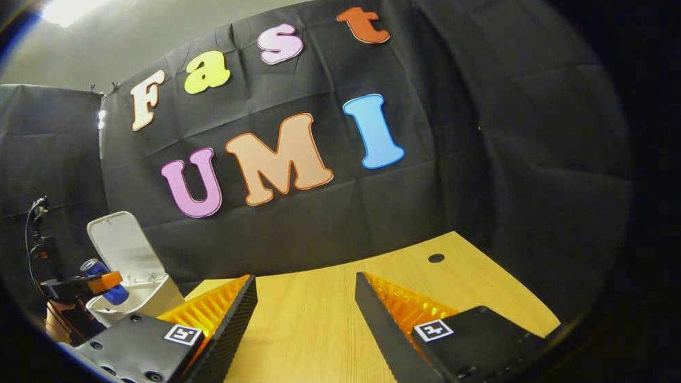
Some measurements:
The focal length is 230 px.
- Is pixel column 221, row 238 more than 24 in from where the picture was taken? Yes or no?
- Yes
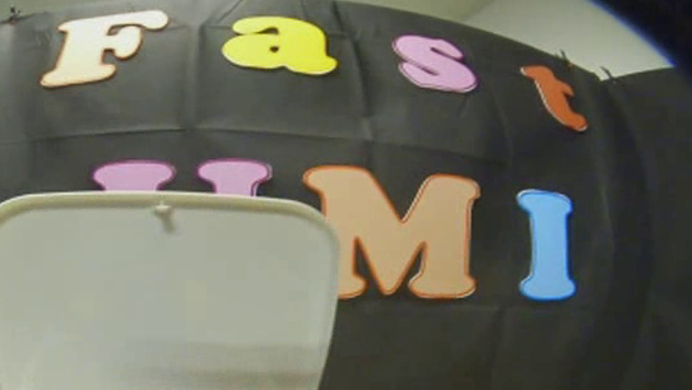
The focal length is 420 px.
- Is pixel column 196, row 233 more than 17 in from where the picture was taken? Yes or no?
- No
